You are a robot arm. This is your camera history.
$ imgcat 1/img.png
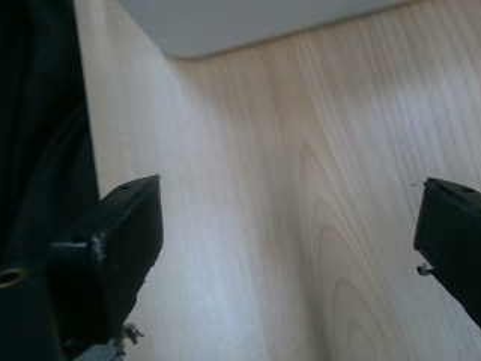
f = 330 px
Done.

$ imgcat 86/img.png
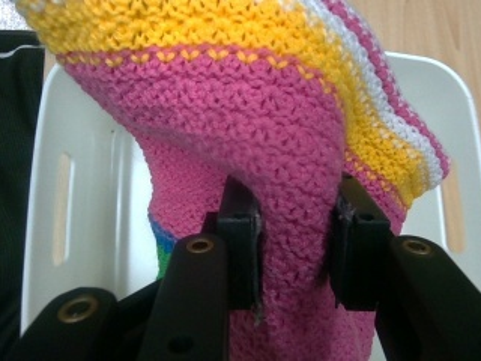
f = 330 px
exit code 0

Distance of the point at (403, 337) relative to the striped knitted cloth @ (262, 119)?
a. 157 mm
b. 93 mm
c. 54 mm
c
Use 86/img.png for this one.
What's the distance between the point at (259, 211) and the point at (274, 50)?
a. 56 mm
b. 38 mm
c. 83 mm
b
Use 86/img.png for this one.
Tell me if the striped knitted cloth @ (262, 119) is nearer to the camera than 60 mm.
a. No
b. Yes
a
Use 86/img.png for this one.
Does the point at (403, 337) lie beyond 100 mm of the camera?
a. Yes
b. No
b
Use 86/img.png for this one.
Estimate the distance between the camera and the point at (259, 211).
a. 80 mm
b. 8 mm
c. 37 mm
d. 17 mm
a
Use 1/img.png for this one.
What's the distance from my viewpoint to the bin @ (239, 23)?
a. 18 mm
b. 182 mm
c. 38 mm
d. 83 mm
b
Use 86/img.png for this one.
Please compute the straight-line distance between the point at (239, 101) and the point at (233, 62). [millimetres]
9 mm
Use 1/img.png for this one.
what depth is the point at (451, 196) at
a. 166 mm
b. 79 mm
b
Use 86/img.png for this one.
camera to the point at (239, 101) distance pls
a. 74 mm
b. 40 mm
a
